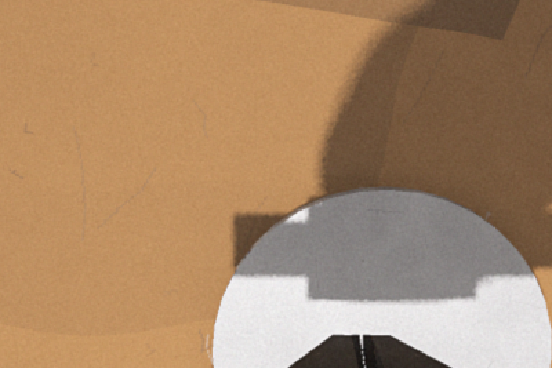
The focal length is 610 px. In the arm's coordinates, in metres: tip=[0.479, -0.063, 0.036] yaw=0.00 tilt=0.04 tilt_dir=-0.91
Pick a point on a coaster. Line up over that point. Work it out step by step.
Coaster: at (384, 285)
Spot straight below the gripper: (355, 308)
Error right in the image ≈ 0.009 m
Error up in the image ≈ 0.007 m
Image right, in the arm's axes = (cos(yaw), sin(yaw)) = (cos(0.00), sin(0.00)) = (1.000, 0.000)
Image up, in the arm's axes = (-sin(yaw), cos(yaw)) = (0.000, 1.000)
Move = error right × image right + error up × image up = 0.009 × (1.000, 0.000) + 0.007 × (0.000, 1.000) = (0.009, 0.007) m
New position = tip + move = (0.479, -0.063) + (0.009, 0.007) = (0.488, -0.056) m
Length of the move = √(0.009² + 0.007²) = 0.011 m
Already lined up (within 0.02 m)? 0.011 < 0.02, so yes
